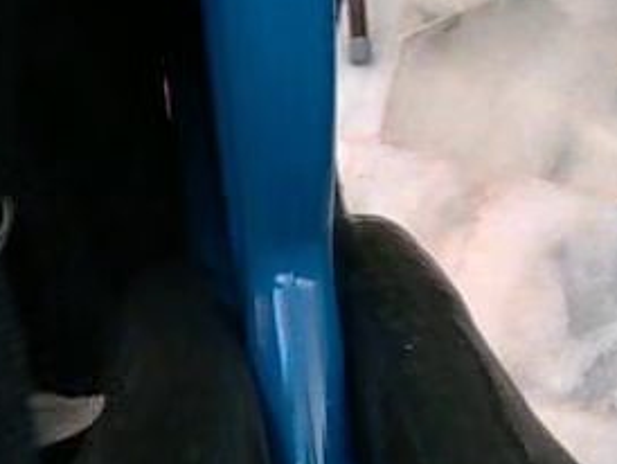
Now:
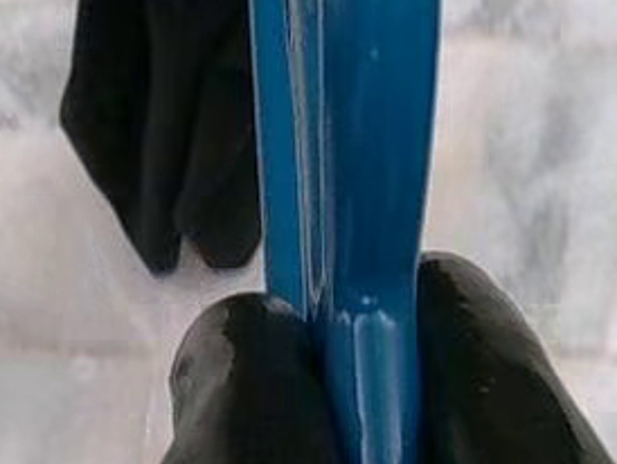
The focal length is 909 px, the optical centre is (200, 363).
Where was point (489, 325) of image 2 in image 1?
on the gripper
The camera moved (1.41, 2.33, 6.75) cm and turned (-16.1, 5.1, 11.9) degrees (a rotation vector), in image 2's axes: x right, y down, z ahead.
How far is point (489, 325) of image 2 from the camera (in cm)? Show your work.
In image 1: it moves with the camera, so can't triangulate
Depth by eye: about 7.7 cm
